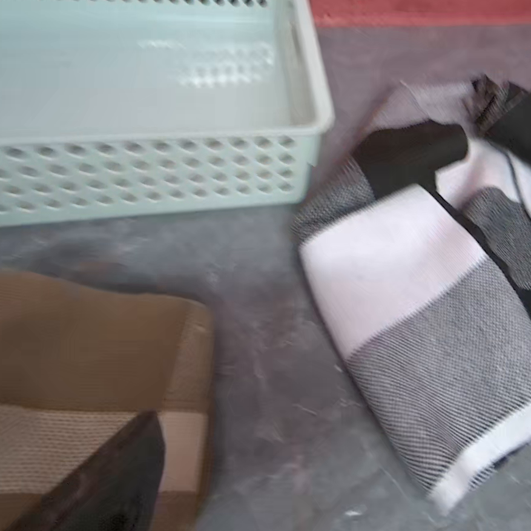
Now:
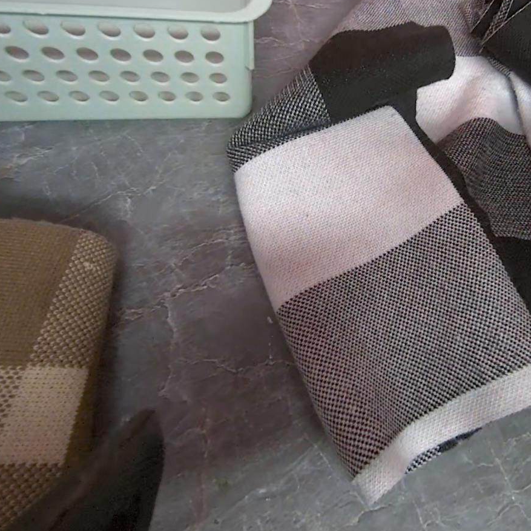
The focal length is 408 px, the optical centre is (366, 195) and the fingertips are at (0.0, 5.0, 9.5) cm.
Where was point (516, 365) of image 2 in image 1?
out of view
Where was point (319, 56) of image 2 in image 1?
[360, 150]
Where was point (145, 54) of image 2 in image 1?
[236, 161]
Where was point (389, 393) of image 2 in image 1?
[447, 420]
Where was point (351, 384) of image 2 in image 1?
[417, 413]
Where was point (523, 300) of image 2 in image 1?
out of view
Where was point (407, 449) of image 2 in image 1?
[468, 466]
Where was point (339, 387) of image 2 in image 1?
[407, 416]
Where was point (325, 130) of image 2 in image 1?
[370, 208]
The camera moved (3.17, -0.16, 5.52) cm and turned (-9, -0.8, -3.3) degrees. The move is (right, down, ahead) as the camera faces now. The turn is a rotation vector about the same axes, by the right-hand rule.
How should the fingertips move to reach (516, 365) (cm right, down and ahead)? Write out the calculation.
Same point in image 1: out of view, so can't triangulate
Estimated depth: about 18.9 cm
Right of the camera: about 7.0 cm
Down from the camera: about 7.4 cm
From the fingertips = (right, down, depth) - fingertips = (7.0, 7.4, 18.9) - (0.0, 5.0, 9.5) = (7.0, 2.4, 9.4) cm
Between the fingers? no
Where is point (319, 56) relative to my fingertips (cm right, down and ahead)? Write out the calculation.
Same point in image 1: (360, 150)
Lens distortion: small
With the camera's turn undone = (360, 150) rotated by (9, 0.8, 3.3) degrees = (370, 83)
Shift in x = 370 - 319 = 51 px
Pixels from centre = 370 - 366 = 4 px
Depth = (focal length * move right - pixels from centre * move ahead) / shift = (408 * 3.17 - 4 * 5.52) / 51 = (1293.36 - 22.08) / 51 = 1271.28 / 51 = 24.9 cm
Right of the camera: about -2.8 cm
Down from the camera: about -8.0 cm
From the fingertips = (right, down, depth) - fingertips = (-2.8, -8.0, 24.9) - (0.0, 5.0, 9.5) = (-2.8, -13.0, 15.4) cm
Between the fingers? no
